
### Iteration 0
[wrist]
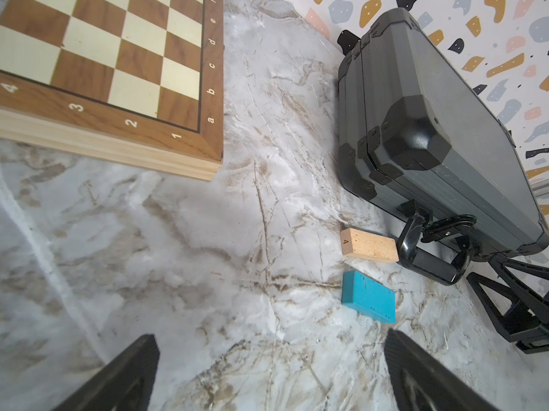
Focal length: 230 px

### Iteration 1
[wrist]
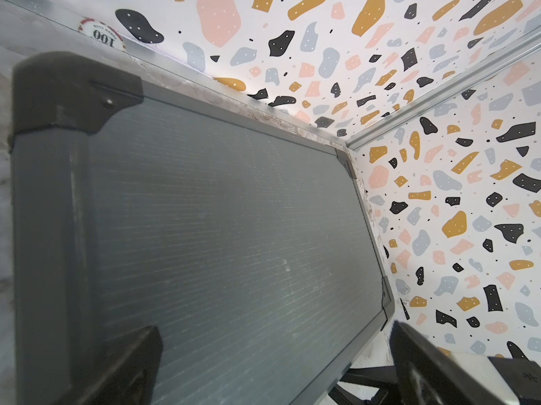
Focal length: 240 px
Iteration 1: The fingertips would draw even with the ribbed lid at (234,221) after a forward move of 6cm.
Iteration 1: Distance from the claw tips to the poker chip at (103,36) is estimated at 31cm.
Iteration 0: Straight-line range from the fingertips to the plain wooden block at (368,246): 18cm.
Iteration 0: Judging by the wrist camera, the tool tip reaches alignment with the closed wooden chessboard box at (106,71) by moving up.
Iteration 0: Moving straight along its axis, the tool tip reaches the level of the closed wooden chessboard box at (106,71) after 10cm.
